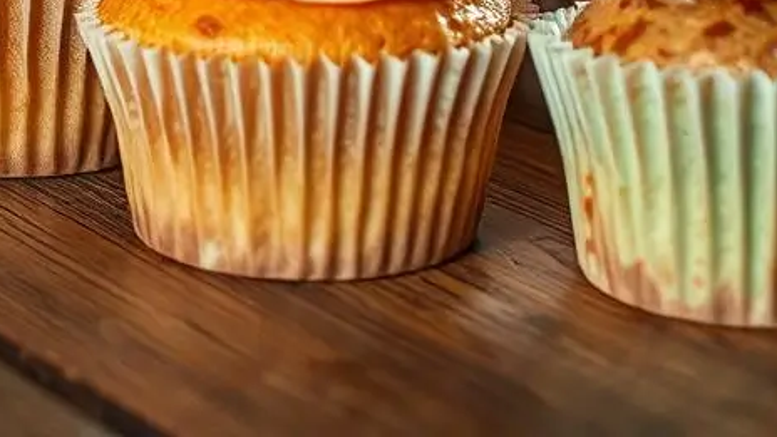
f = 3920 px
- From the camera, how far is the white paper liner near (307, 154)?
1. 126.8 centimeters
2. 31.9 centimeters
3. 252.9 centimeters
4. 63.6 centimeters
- 4. 63.6 centimeters
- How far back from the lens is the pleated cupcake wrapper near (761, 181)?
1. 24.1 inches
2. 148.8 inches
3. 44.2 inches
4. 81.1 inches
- 1. 24.1 inches
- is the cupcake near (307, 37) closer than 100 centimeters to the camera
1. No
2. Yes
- 2. Yes
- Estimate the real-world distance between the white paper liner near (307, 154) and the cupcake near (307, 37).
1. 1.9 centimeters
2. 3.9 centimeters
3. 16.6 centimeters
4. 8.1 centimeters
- 1. 1.9 centimeters
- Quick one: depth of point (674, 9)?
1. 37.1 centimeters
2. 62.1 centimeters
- 2. 62.1 centimeters
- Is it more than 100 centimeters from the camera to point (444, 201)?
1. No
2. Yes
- 1. No
